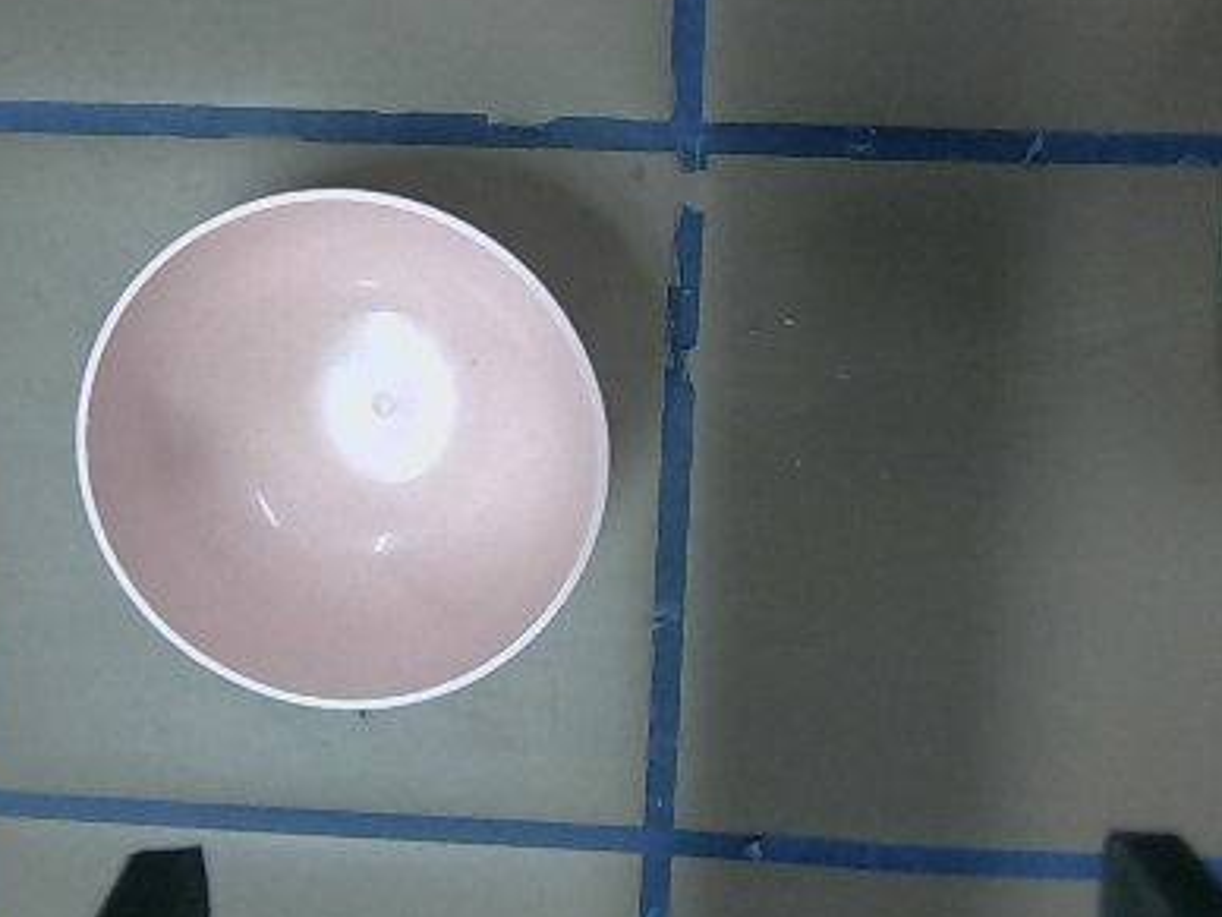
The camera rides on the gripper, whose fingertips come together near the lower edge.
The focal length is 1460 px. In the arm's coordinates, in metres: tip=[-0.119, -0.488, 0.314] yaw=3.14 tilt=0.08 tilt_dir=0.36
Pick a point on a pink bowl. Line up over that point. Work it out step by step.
Pink bowl: pixel (344, 417)
Where the gripper would land: (652, 398)
Gap right in the picture ≈ -0.098 m
Gap up in the picture ≈ -0.003 m
Picture right, in the arm's axes = (cos(yaw), sin(yaw)) = (cos(3.14), sin(3.14)) = (-1.000, 0.002)
Picture up, in the arm's axes = (-sin(yaw), cos(yaw)) = (-0.002, -1.000)
Move = gap right × picture right + gap up × picture up = -0.098 × (-1.000, 0.002) + (-0.003) × (-0.002, -1.000) = (0.098, 0.003) m
Goal = tip + move = (-0.119, -0.488) + (0.098, 0.003) = (-0.021, -0.485) m
Length of the move = √(0.098² + 0.003²) = 0.098 m
Lined up to begin with (within 0.02 m)? 0.098 ≥ 0.02, so no
